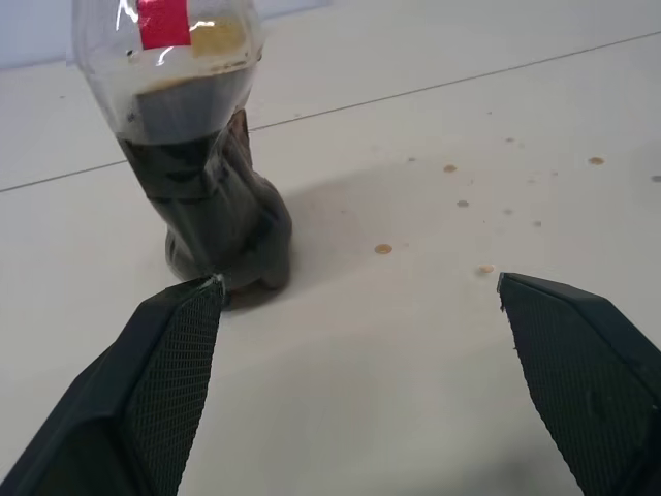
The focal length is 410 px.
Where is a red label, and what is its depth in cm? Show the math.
Position in the image: (163, 18)
Edge pixels: (140, 25), (187, 20)
Size in pixels = sqrt((187 - 140)^2 + (25 - 20)^2) = 47 px
Actual size: about 1.2 cm
Distance = focal length * actual size / size in pixels = 410 * 1.2 / 47 = 10.5 cm
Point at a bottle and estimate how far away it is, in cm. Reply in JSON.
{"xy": [166, 66], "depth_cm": 10.5}
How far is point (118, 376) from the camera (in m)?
0.060
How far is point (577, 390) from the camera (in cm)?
7.2
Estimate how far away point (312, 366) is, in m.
0.133
